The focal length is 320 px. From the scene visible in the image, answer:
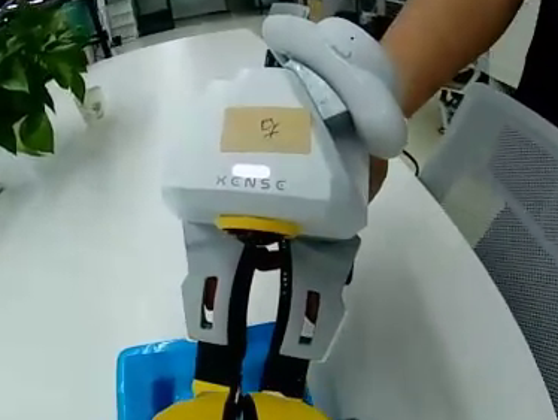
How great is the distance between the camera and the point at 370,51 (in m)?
0.086

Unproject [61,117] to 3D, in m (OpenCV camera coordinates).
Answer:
(-0.590, -0.283, 0.703)

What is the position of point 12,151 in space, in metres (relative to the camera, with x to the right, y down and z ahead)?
(-0.388, -0.104, 0.340)

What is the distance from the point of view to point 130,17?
468.5 cm

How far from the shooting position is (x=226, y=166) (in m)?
0.086

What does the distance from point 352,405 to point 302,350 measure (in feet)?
0.343

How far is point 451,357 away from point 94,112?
73.6cm

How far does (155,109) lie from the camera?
62.2 cm

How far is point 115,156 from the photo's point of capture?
1.576 ft

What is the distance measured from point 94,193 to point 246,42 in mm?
959

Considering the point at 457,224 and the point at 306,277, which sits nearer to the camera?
the point at 306,277

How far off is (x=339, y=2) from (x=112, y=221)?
17.270ft

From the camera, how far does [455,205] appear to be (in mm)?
380

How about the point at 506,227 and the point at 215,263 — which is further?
the point at 506,227

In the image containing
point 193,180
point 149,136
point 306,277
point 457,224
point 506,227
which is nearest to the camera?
point 193,180

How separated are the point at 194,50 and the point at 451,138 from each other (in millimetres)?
1066

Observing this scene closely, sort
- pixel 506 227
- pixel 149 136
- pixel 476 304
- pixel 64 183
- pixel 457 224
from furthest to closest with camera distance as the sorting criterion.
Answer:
1. pixel 149 136
2. pixel 64 183
3. pixel 457 224
4. pixel 506 227
5. pixel 476 304

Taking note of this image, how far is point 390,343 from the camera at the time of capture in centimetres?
23.4

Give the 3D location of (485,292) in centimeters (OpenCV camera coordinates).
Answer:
(21.4, 7.4, 26.4)

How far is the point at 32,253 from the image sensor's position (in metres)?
0.317

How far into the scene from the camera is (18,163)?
0.526 meters

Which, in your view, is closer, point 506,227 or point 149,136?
point 506,227

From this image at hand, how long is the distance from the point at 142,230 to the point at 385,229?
0.275 m
